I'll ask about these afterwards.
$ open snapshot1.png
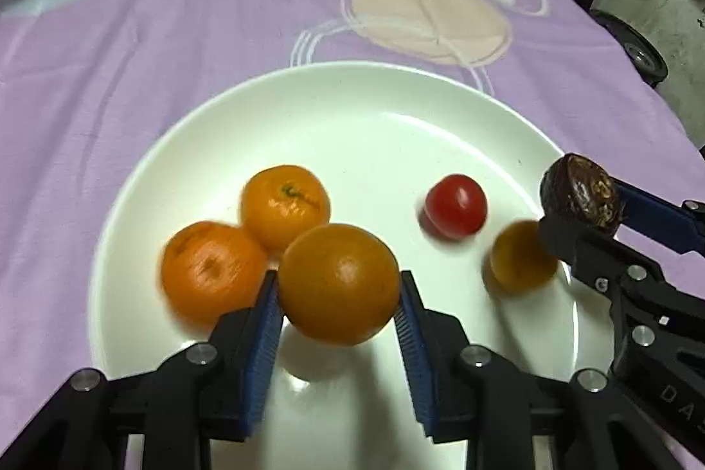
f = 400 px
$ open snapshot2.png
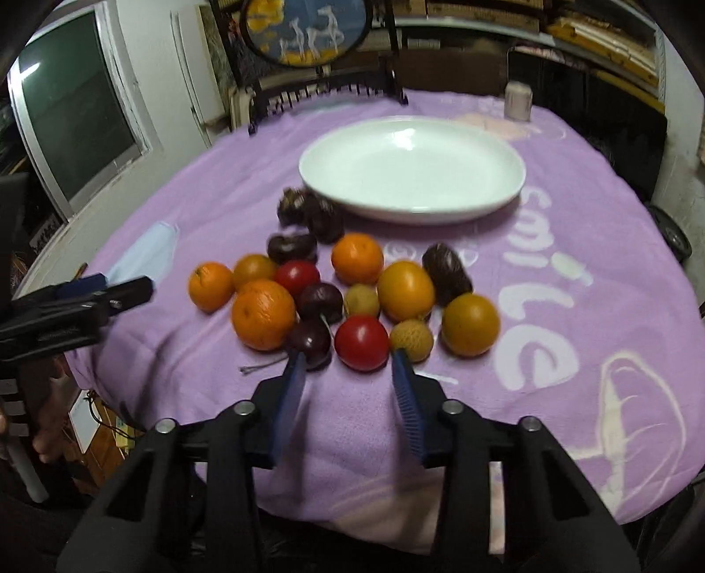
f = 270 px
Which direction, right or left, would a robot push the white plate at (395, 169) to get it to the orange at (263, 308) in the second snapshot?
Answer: left
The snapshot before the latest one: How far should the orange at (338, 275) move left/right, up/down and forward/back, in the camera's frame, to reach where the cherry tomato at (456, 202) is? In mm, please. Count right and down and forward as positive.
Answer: +56, -14, +82
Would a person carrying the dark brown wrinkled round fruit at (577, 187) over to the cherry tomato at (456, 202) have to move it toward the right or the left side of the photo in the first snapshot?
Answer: left
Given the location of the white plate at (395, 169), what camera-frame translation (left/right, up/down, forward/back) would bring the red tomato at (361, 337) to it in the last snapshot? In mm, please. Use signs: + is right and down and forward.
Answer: +48, -164, +150
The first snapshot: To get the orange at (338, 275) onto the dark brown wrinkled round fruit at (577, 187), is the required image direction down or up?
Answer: up
